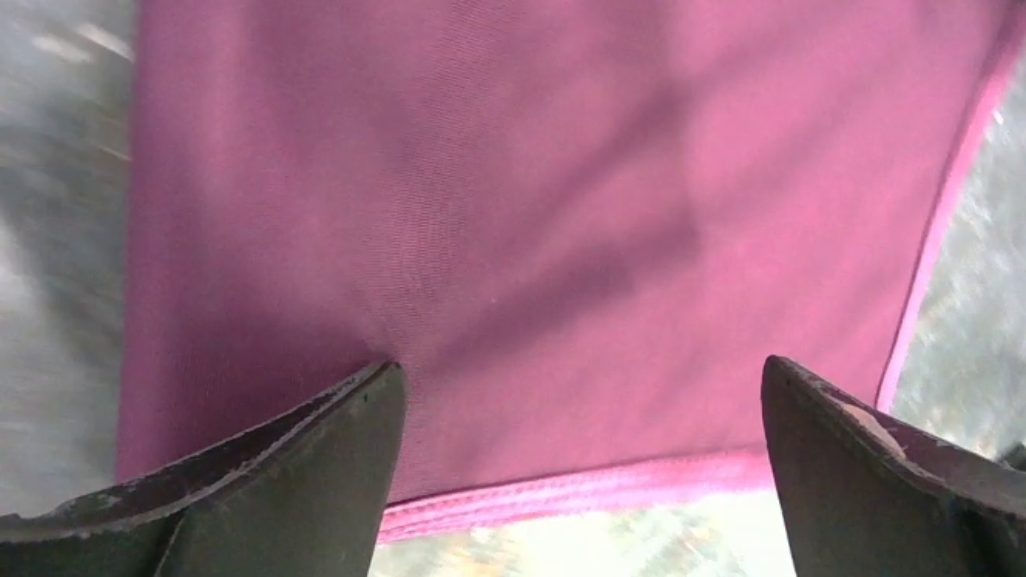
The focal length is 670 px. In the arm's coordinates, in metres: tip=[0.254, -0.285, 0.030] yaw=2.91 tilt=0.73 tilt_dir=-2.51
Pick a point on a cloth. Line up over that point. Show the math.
Cloth: pixel (554, 158)
Going straight down, the gripper lands at: (532, 339)
Error right in the picture: about 0.006 m
Error up in the picture: about 0.045 m
Picture right, in the arm's axes = (cos(yaw), sin(yaw)) = (cos(2.91), sin(2.91)) = (-0.973, 0.230)
Picture up, in the arm's axes = (-sin(yaw), cos(yaw)) = (-0.230, -0.973)
Move = error right * picture right + error up * picture up = 0.006 * (-0.973, 0.230) + 0.045 * (-0.230, -0.973) = (-0.016, -0.042) m
Goal = tip + move = (0.254, -0.285) + (-0.016, -0.042) = (0.238, -0.327) m
Distance to move = sqrt((-0.016)^2 + (-0.042)^2) = 0.045 m
Lined up before moving (within 0.02 m)? 0.045 >= 0.02, so no
